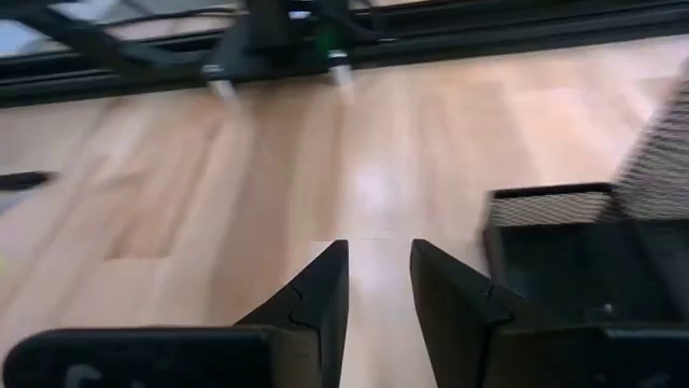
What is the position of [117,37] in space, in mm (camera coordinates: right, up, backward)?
(-205, 140, -307)

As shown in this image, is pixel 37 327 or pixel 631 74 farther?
pixel 631 74

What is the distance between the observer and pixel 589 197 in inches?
6.78

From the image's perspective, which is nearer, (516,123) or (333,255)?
(333,255)

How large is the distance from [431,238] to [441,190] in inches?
1.34

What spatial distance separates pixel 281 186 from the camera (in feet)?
0.746

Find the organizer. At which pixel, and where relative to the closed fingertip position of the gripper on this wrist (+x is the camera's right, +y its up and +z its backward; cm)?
(559, 253), offset (9.1, -1.0, -5.9)

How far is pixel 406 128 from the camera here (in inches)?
9.61

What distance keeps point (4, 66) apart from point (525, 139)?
50.4 cm

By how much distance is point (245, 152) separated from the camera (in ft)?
0.833

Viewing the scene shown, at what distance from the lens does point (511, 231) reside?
18.0 centimetres

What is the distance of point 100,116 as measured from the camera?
0.314m

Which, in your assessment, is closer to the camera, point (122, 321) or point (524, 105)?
point (122, 321)

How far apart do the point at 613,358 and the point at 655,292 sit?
150 millimetres

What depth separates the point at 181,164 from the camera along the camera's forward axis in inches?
10.09

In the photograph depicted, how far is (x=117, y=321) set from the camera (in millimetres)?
184

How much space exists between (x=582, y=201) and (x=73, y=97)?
1.404 ft

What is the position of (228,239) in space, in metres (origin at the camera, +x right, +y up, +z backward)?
(-0.071, -0.026, -0.207)
